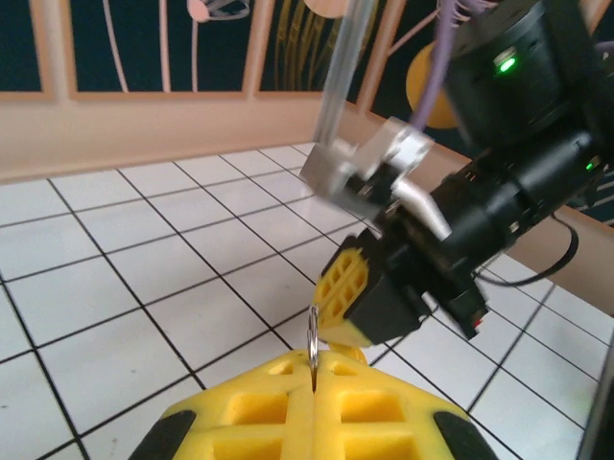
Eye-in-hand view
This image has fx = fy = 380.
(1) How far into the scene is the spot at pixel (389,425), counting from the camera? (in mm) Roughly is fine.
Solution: Approximately 60 mm.
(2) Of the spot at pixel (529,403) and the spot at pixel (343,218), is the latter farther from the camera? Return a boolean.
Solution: true
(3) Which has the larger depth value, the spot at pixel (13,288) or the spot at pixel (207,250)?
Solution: That would be the spot at pixel (207,250).
